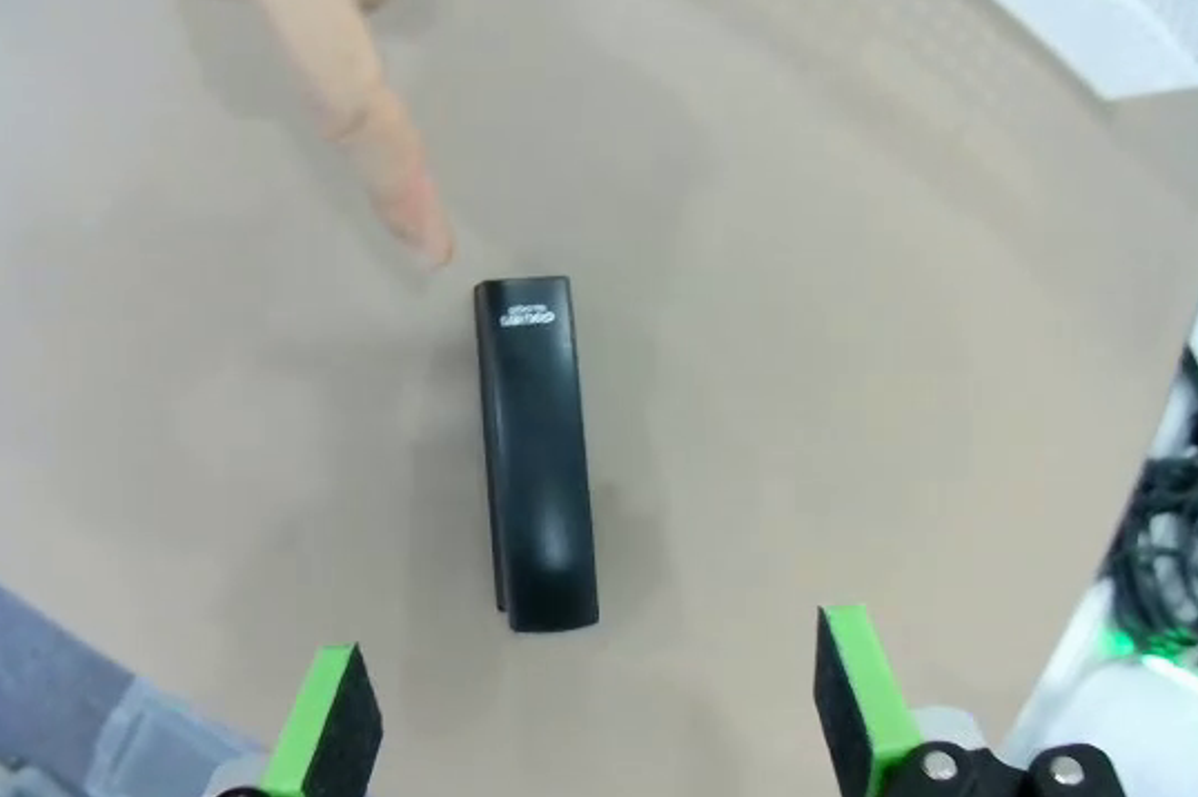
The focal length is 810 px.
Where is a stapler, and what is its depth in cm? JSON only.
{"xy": [539, 457], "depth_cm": 24.6}
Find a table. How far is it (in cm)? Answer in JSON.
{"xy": [867, 319], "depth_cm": 29.7}
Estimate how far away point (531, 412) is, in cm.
24.7
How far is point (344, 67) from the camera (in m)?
0.18
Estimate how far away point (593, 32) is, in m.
0.28
